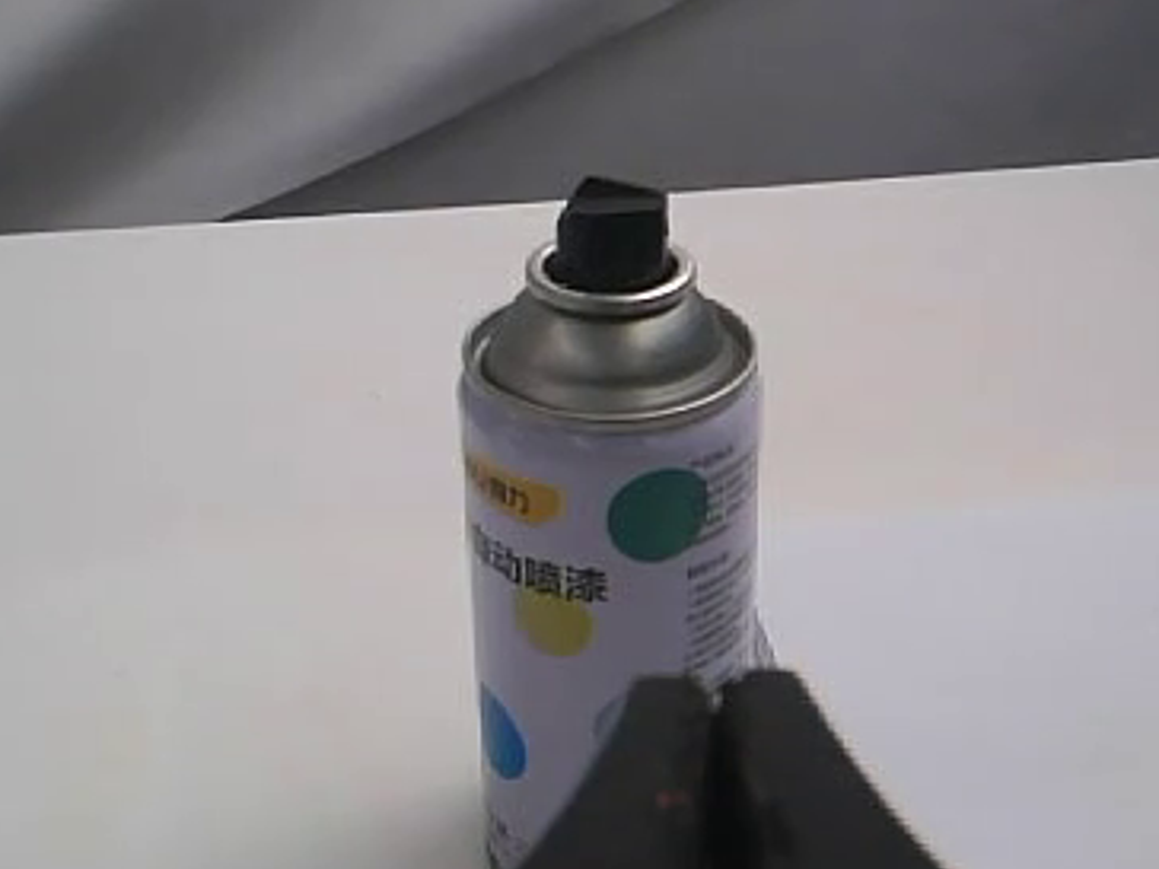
Prompt: What does the black nozzle at column 612, row 224 measure across?
Response: 2.0 centimetres

Prompt: What's the depth to the black nozzle at column 612, row 224?
Response: 28.2 centimetres

Prompt: From this vantage point, how far off is the spray can?
Response: 28.1 centimetres

Prompt: What distance is there between the spray can at column 612, row 409 and the black nozzle at column 612, row 224?
Response: 3.3 centimetres

